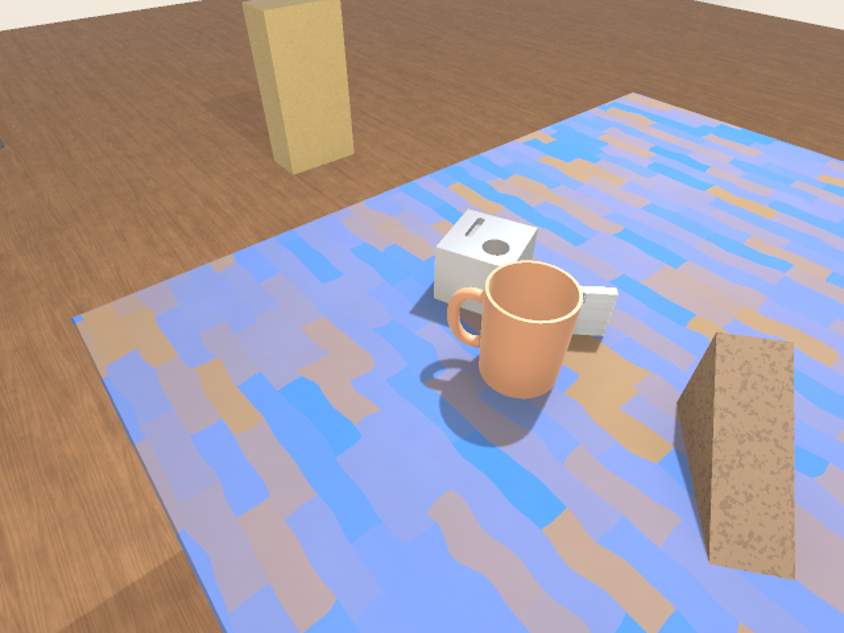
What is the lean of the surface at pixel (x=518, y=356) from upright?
Roughly 2 deg
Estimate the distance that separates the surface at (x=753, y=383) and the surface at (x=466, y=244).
Roughly 24.5 cm
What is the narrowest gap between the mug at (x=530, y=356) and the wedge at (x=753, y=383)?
Roughly 9.2 cm
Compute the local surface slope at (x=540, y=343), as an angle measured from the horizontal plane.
Roughly 89 deg
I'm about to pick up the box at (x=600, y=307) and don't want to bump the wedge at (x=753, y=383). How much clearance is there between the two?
Roughly 8.4 cm
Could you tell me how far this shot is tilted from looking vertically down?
Roughly 47 deg
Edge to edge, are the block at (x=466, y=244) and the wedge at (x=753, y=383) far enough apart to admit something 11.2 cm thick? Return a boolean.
True
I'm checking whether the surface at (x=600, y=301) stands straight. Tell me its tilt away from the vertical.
Roughly 0 deg
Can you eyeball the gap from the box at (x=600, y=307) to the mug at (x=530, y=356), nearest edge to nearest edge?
Roughly 2.6 cm
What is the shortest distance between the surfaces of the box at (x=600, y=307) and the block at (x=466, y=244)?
Roughly 5.0 cm
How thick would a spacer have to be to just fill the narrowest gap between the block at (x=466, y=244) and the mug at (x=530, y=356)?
Roughly 2.1 cm
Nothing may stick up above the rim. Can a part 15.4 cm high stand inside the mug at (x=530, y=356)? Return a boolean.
False
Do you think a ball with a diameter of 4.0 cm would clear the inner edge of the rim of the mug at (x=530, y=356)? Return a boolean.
True
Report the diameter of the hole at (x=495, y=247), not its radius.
Roughly 2.5 cm
